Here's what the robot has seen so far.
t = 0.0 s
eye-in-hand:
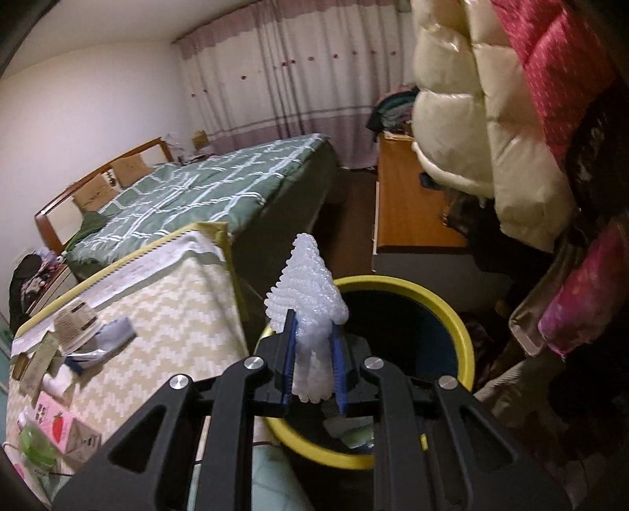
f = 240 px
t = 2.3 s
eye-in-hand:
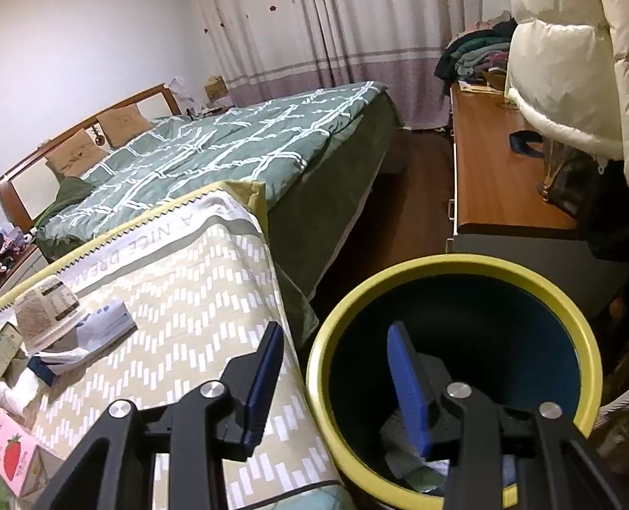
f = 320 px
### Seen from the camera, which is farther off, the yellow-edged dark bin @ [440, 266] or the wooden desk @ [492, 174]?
the wooden desk

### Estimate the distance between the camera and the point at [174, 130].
2249 mm

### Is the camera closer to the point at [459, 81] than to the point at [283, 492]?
no

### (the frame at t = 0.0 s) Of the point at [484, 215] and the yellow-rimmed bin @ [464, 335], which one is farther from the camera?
the point at [484, 215]

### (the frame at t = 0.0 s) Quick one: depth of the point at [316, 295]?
119 mm

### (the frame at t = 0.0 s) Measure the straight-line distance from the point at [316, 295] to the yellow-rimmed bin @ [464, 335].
199 mm

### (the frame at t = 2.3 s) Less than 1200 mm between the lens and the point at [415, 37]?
no

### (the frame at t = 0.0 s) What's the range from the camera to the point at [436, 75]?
204 mm

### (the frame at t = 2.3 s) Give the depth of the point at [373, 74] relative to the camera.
2492 mm

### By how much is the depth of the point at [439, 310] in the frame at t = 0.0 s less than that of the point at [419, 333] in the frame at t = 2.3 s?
59 mm

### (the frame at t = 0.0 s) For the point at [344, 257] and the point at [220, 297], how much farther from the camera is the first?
1227 mm

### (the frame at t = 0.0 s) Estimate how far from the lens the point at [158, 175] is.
2050 mm

